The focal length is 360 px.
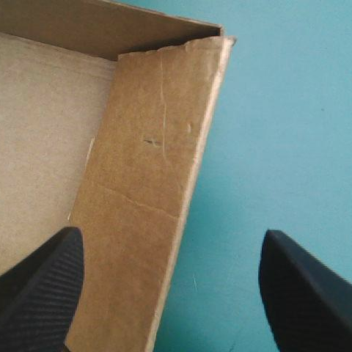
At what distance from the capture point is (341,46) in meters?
0.272

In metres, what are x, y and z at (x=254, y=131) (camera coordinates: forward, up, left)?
(0.272, 0.033, -0.058)

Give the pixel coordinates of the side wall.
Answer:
(147,169)

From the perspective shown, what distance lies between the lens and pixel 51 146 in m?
0.253

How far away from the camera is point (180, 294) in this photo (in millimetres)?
267

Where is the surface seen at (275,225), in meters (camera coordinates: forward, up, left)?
(0.268, -0.036, -0.072)

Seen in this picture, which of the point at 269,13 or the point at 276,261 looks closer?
the point at 276,261

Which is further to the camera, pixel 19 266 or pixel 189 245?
pixel 189 245

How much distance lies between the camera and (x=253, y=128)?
0.892 ft

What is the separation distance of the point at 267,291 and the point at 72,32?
18.4 centimetres

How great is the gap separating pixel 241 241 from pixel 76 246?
17.6 cm

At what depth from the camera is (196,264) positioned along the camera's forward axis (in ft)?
0.879

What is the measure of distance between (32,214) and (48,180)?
25 mm

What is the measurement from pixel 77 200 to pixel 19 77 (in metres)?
0.097

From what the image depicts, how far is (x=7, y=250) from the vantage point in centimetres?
24.9

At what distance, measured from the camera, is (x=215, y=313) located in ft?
0.874

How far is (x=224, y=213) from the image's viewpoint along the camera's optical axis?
0.270 meters
